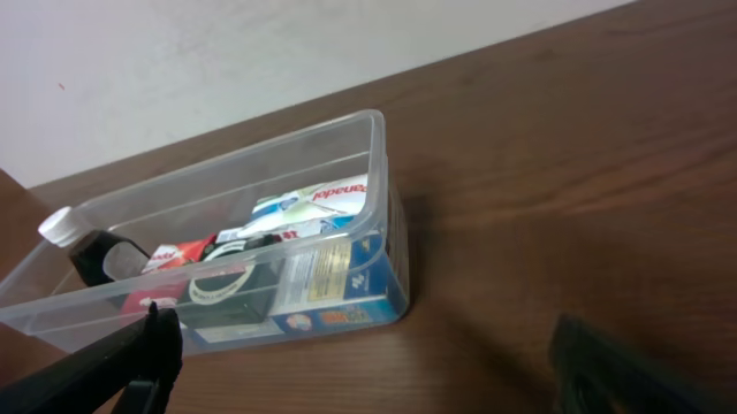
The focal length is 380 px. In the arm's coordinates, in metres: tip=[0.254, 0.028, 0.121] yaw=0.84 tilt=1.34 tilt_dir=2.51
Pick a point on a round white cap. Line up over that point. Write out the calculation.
Round white cap: at (62, 228)
Going straight down, the gripper lands: below the image
Error right in the image ≈ -0.279 m
Error up in the image ≈ 0.175 m
Image right, in the arm's axes = (cos(yaw), sin(yaw)) = (cos(0.84), sin(0.84)) = (0.667, 0.745)
Image up, in the arm's axes = (-sin(yaw), cos(yaw)) = (-0.745, 0.667)
Move = error right × image right + error up × image up = -0.279 × (0.667, 0.745) + 0.175 × (-0.745, 0.667) = (-0.316, -0.091) m
Target = tip + move = (0.254, 0.028) + (-0.316, -0.091) = (-0.062, -0.063) m
Length of the move = √((-0.316)² + (-0.091)²) = 0.329 m
Already lined up (within 0.02 m)? 0.329 ≥ 0.02, so no
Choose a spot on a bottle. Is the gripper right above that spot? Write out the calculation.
Bottle: at (108, 259)
Going straight down, the gripper lands: below the image
Error right in the image ≈ -0.274 m
Error up in the image ≈ 0.175 m
Image right, in the arm's axes = (cos(yaw), sin(yaw)) = (cos(0.84), sin(0.84)) = (0.667, 0.745)
Image up, in the arm's axes = (-sin(yaw), cos(yaw)) = (-0.745, 0.667)
Move = error right × image right + error up × image up = -0.274 × (0.667, 0.745) + 0.175 × (-0.745, 0.667) = (-0.313, -0.087) m
Target = tip + move = (0.254, 0.028) + (-0.313, -0.087) = (-0.059, -0.059) m
Length of the move = √((-0.313)² + (-0.087)²) = 0.325 m
Lined up (within 0.02 m)? 0.325 ≥ 0.02, so no
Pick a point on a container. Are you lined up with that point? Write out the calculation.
Container: at (196, 201)
Going straight down, the gripper lands: below the image
Error right in the image ≈ -0.201 m
Error up in the image ≈ 0.227 m
Image right, in the arm's axes = (cos(yaw), sin(yaw)) = (cos(0.84), sin(0.84)) = (0.667, 0.745)
Image up, in the arm's axes = (-sin(yaw), cos(yaw)) = (-0.745, 0.667)
Move = error right × image right + error up × image up = -0.201 × (0.667, 0.745) + 0.227 × (-0.745, 0.667) = (-0.303, 0.002) m
Target = tip + move = (0.254, 0.028) + (-0.303, 0.002) = (-0.049, 0.030) m
Length of the move = √((-0.303)² + 0.002²) = 0.303 m
Lined up (within 0.02 m)? 0.303 ≥ 0.02, so no
